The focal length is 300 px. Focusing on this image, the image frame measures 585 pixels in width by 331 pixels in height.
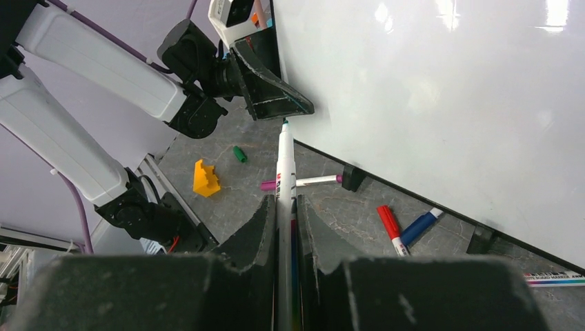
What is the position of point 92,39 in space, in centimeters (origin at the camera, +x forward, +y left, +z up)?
(34.1, 23.0, 14.7)

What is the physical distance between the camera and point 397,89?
288 millimetres

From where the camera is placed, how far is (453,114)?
0.830ft

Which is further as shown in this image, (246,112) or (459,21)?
(246,112)

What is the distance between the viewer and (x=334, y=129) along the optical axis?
0.380 m

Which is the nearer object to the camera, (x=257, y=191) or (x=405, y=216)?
(x=405, y=216)

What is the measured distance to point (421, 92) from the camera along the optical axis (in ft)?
0.887

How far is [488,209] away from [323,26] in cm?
25.4

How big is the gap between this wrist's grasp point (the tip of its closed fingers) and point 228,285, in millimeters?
106

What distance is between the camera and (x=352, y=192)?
37.8 cm

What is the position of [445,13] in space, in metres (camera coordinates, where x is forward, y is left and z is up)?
(0.234, -0.123, 0.122)

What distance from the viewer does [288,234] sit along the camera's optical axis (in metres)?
0.119

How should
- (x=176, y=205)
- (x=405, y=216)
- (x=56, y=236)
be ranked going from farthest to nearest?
(x=56, y=236), (x=176, y=205), (x=405, y=216)

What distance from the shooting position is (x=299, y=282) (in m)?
0.103

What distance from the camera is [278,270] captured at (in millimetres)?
107

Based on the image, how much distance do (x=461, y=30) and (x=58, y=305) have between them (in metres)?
0.279

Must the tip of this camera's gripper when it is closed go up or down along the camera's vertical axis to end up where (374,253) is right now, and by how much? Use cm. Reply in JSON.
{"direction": "down", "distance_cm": 7.8}

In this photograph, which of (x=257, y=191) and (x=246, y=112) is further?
(x=246, y=112)

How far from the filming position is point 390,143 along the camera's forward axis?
0.316 m

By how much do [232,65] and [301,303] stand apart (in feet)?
1.069

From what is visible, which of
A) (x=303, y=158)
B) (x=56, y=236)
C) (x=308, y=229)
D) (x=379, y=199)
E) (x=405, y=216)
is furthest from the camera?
(x=56, y=236)

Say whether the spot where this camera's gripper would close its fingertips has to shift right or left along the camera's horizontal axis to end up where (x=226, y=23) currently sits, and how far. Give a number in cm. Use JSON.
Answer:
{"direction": "left", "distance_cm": 7.7}

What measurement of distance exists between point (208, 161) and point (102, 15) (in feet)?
1.248

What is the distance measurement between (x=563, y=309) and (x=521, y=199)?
87mm

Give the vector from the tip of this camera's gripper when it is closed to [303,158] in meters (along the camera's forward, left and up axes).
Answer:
(0.301, -0.020, 0.029)

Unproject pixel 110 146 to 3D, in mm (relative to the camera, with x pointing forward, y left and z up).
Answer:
(727, 443, 50)

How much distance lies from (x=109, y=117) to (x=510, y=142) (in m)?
0.769
